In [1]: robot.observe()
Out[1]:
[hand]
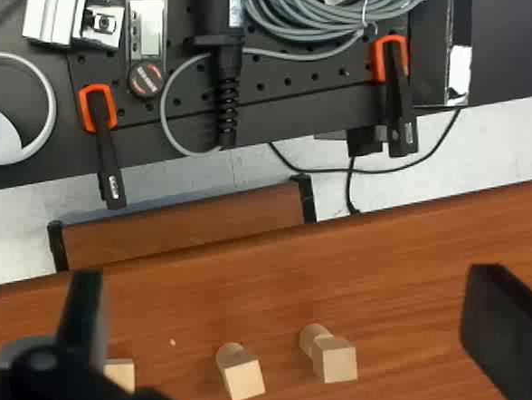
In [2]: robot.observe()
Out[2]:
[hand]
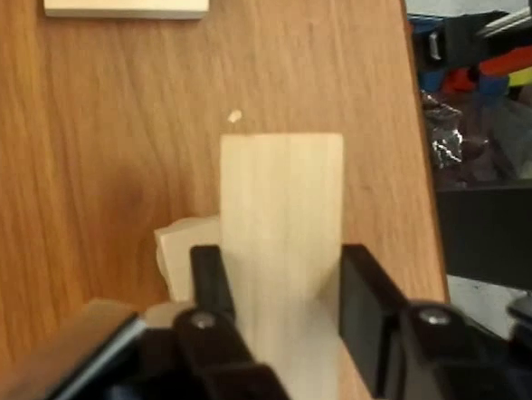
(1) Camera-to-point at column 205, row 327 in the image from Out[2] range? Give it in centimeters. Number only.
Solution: 12.5
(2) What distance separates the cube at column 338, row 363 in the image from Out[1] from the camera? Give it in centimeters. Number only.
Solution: 58.0
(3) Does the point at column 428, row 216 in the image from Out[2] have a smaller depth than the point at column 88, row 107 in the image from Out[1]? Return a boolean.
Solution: True
